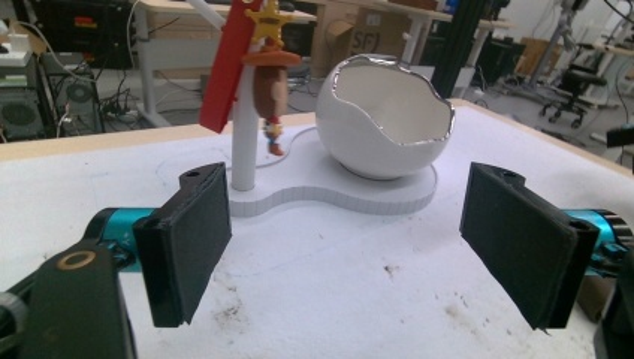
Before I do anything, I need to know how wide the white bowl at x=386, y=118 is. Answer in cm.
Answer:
13.0 cm, roughly.
